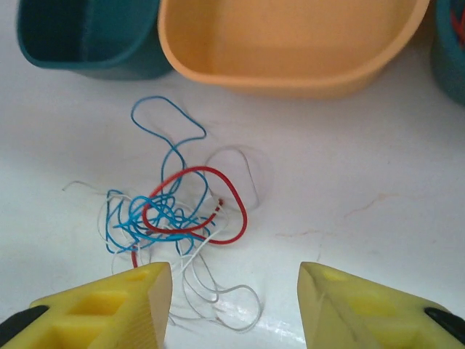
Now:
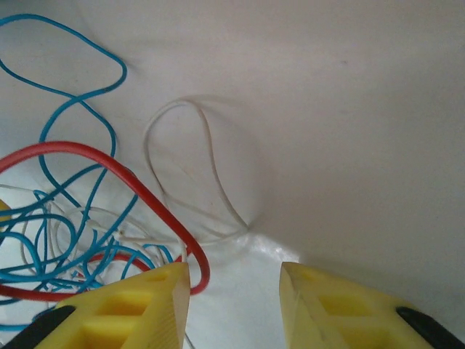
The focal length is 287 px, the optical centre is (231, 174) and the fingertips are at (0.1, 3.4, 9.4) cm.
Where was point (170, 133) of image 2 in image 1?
[220, 162]
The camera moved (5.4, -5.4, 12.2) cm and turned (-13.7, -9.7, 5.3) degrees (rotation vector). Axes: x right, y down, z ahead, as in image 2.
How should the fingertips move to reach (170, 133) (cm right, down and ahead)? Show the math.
In image 1: (220, 162)
Lens distortion: small
Without the rotation = (220, 162) rotated by (13.7, 9.7, -5.3) degrees = (265, 90)
Disparity in x = 265 - 170 = 95 px
Pixels from centre = 265 - 231 = 34 px
Depth = (focal length × move right - pixels from centre × move ahead) / disparity = (287 × 5.4 - 34 × 12.2) / 95 = (1549.8 - 414.8) / 95 = 1135 / 95 = 11.9 cm
Right of the camera = (x - centre x) × depth / focal length = (170 - 231) × 11.9 / 287 = -2.5 cm
Down from the camera = (y - centre y) × depth / focal length = (133 - 174) × 11.9 / 287 = -1.7 cm
From the fingertips = (right, down, depth) - fingertips = (-2.5, -1.7, 11.9) - (0.1, 3.4, 9.4) = (-2.6, -5.1, 2.5) cm
Would the fingertips close on that exact spot? no
